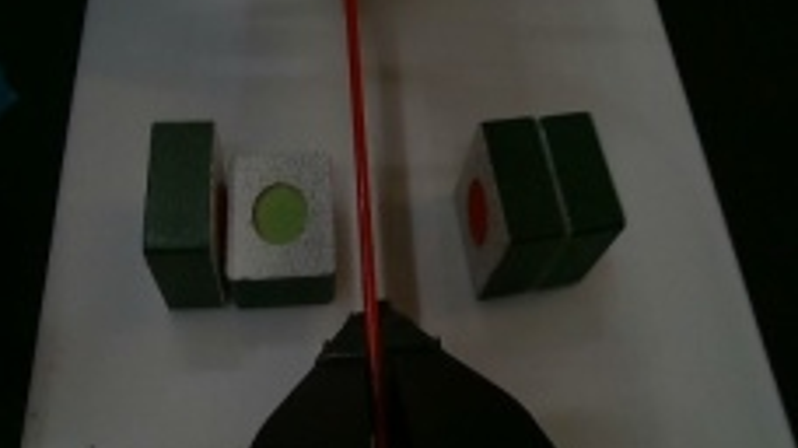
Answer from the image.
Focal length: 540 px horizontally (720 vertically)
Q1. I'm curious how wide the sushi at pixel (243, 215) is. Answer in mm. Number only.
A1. 31

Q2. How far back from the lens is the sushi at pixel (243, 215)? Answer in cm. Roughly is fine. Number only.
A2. 16

